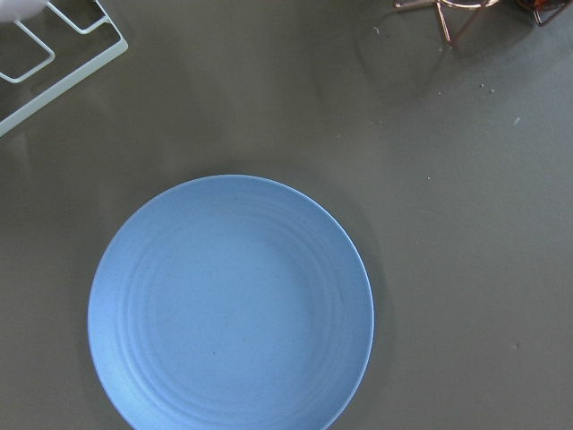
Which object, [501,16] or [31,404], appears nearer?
[31,404]

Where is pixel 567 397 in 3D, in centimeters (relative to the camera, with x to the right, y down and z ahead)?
(24.0, 15.4, 35.3)

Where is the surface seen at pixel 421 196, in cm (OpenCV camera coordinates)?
(12.1, -1.9, 37.6)

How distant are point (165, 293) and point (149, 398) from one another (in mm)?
84

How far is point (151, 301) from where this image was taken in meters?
0.36

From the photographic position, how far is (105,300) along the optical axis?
0.35 meters

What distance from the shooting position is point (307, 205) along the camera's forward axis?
35.1 centimetres

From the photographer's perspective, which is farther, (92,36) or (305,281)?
(92,36)

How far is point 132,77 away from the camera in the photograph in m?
0.40

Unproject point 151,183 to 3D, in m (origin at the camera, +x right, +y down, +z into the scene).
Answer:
(-0.124, -0.032, 0.383)

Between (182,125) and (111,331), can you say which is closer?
(111,331)

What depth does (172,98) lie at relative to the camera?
0.39 m

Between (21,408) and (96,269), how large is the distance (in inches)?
5.33

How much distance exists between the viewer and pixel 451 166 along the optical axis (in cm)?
38.0

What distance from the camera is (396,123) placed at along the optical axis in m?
0.39

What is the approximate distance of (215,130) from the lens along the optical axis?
0.39m

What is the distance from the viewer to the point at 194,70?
0.40 meters

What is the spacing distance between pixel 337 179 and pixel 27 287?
297mm

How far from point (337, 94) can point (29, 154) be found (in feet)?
0.96

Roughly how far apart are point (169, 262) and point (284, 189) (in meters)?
0.12

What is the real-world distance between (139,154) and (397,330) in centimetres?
28.2
